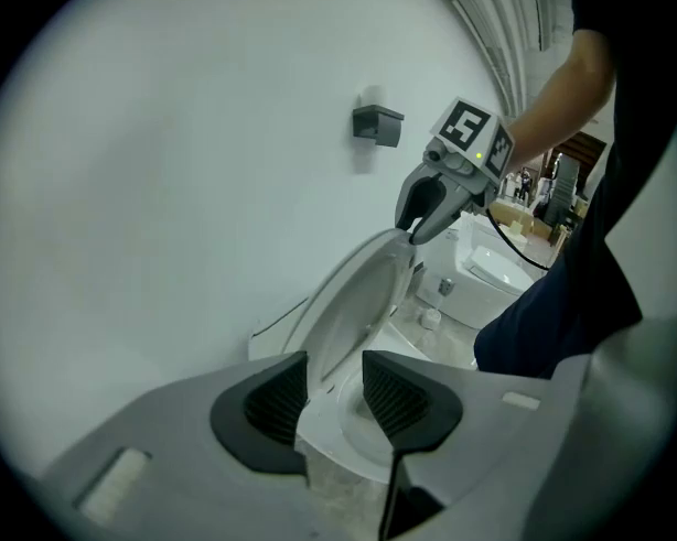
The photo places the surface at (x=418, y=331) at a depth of 103 centimetres.
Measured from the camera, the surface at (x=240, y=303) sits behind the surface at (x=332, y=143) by 8 centimetres.
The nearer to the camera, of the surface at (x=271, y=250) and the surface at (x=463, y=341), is the surface at (x=271, y=250).
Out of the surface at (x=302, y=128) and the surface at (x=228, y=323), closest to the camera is the surface at (x=302, y=128).
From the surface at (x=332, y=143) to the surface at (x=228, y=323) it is 81 centimetres.
